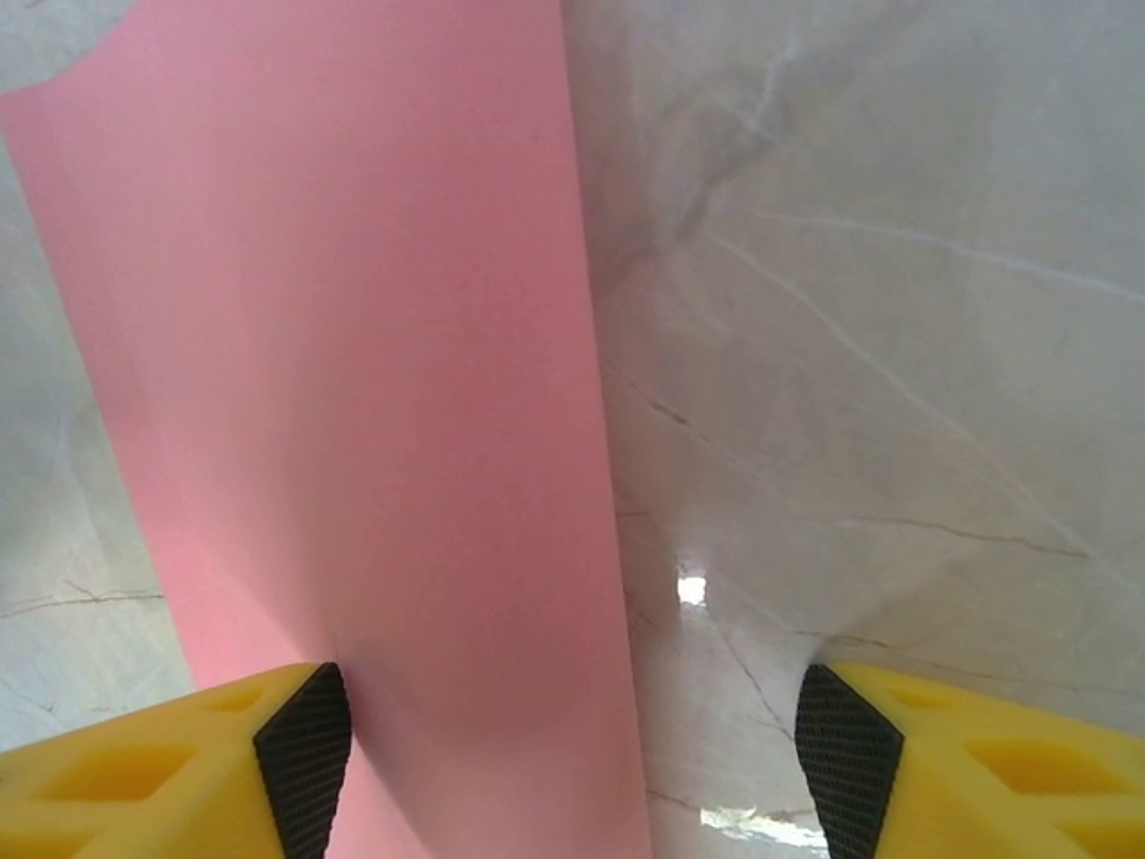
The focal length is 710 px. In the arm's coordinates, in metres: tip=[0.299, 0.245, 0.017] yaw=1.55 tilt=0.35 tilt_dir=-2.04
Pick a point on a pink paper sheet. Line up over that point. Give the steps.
Pink paper sheet: pixel (305, 204)
Spot straight below the gripper: (577, 692)
Offset right in the image ≈ -0.034 m
Offset up in the image ≈ 0.062 m
Image right, in the arm's axes = (cos(yaw), sin(yaw)) = (cos(1.55), sin(1.55)) = (0.021, 1.000)
Image up, in the arm's axes = (-sin(yaw), cos(yaw)) = (-1.000, 0.021)
Move = offset right × image right + offset up × image up = -0.034 × (0.021, 1.000) + 0.062 × (-1.000, 0.021) = (-0.063, -0.033) m
Target = tip + move = (0.299, 0.245) + (-0.063, -0.033) = (0.236, 0.212) m
Length of the move = √((-0.063)² + (-0.033)²) = 0.071 m
Lined up before moving (within 0.02 m)? 0.071 ≥ 0.02, so no
